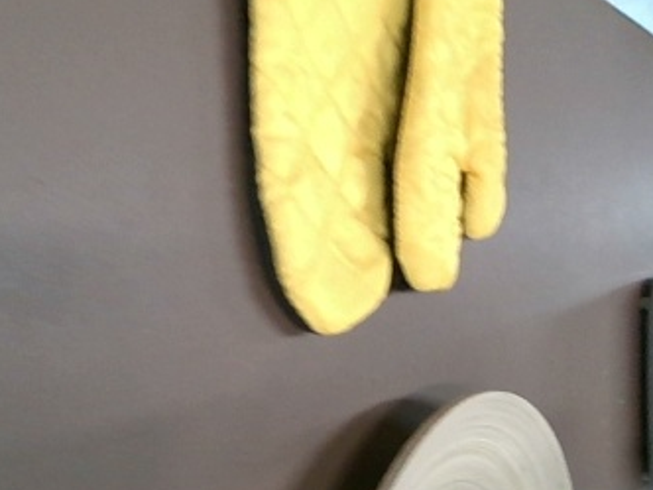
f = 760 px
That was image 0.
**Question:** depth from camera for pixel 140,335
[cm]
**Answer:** 30.3 cm.

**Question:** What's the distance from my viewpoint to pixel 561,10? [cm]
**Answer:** 68.3 cm.

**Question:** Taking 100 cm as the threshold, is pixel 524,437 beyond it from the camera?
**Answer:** No.

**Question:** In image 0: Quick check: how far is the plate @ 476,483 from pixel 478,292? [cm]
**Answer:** 13.3 cm.

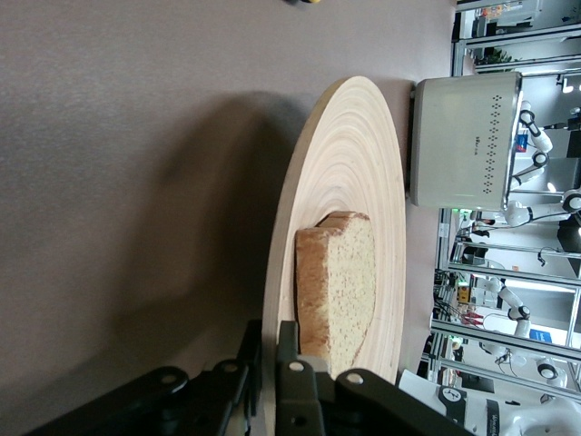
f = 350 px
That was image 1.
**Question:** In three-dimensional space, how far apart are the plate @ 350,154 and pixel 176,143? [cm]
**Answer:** 13.1 cm.

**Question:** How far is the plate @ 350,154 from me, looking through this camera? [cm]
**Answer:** 25.7 cm.

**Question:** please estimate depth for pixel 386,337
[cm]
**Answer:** 34.8 cm.

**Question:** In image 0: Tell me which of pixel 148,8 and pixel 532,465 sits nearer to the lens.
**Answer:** Pixel 148,8.

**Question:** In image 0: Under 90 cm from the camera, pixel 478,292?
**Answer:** Yes.

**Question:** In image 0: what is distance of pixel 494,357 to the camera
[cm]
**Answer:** 55.1 cm.

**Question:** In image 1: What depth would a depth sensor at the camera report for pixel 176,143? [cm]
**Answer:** 17.2 cm.

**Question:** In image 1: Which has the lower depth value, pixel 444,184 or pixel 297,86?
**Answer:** Pixel 297,86.

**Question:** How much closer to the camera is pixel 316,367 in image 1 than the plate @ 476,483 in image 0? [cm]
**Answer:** 33.2 cm.

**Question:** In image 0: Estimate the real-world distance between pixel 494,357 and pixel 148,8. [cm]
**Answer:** 35.4 cm.

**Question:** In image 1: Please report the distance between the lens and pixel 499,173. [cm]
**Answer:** 61.8 cm.

